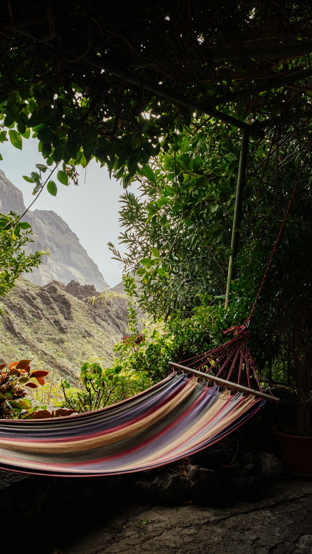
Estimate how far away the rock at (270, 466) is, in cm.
193.1
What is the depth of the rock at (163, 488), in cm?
168.6
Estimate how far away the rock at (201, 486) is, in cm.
167.0
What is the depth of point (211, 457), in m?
1.818
